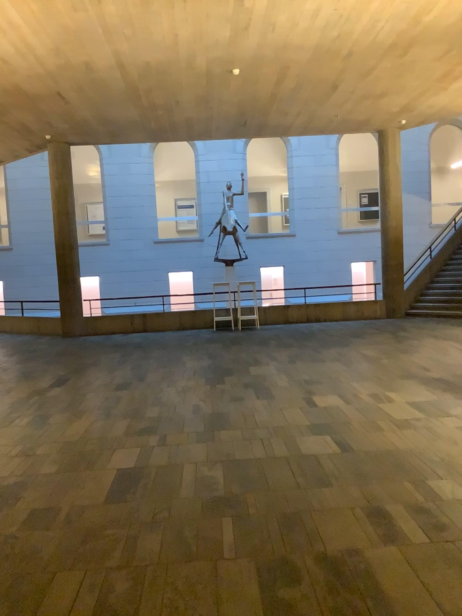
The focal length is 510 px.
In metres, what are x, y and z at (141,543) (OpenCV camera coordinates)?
(-0.49, 1.36, 2.87)

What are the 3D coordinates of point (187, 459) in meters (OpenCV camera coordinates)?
(-0.34, 1.26, 4.07)

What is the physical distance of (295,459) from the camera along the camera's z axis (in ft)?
13.0

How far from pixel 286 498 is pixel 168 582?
1058 mm

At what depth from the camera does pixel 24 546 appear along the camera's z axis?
288cm

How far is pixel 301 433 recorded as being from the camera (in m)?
4.57

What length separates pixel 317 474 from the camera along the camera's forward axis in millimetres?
3686

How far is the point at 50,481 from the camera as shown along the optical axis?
3.77m

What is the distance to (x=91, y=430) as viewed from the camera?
4.88 m

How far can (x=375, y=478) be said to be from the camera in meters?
3.57

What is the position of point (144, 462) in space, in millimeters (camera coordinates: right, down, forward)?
(-678, 1274, 4051)

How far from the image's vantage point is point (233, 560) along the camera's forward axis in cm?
267

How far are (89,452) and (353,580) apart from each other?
2.57 meters

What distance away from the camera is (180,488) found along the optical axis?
3547 millimetres
